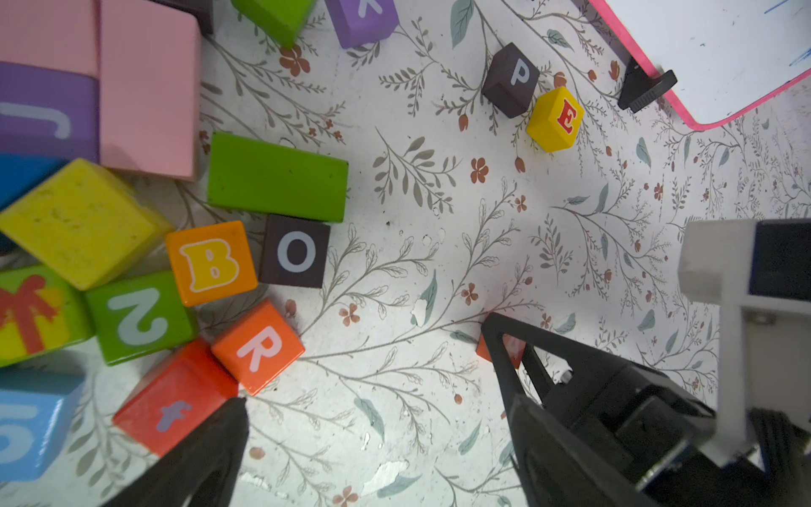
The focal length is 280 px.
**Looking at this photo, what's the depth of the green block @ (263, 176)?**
About 129 mm

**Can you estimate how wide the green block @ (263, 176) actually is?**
About 29 mm

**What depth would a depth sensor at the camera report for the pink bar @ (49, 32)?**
About 99 mm

